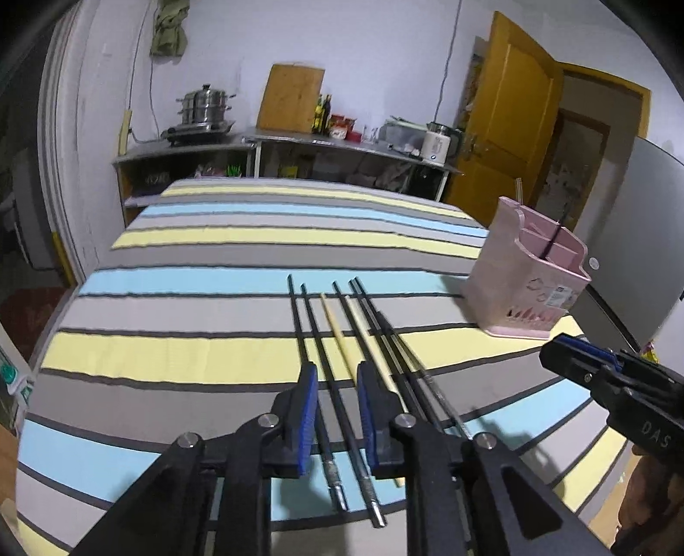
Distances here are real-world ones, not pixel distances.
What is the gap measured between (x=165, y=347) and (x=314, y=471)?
159 millimetres

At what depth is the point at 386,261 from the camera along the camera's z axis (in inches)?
14.37

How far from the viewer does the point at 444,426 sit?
7.07 inches

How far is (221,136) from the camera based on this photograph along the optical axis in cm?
104.7

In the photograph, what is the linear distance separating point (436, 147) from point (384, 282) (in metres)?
1.266

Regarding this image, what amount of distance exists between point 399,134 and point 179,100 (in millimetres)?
1266

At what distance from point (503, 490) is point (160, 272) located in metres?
0.340

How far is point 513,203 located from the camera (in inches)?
10.99

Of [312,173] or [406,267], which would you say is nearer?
[406,267]

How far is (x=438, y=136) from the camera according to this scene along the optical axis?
1.221m

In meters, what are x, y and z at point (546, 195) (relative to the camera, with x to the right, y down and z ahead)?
(2.889, -1.237, 2.814)

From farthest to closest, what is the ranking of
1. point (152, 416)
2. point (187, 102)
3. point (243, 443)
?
1. point (187, 102)
2. point (152, 416)
3. point (243, 443)

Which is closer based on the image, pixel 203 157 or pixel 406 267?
pixel 406 267

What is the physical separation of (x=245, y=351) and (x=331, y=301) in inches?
4.19

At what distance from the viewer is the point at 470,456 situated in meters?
0.059

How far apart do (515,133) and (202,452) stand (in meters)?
2.071

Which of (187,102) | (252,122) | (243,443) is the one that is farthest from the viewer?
(252,122)

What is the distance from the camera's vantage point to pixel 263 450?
2.50 inches

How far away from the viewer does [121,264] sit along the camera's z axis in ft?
0.837

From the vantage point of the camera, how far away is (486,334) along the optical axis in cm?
28.1

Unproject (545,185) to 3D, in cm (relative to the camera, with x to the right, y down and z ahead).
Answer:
(281.2, -135.5, 272.1)

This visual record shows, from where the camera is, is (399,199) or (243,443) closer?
(243,443)

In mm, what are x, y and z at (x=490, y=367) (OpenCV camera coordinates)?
(159, 92, 238)
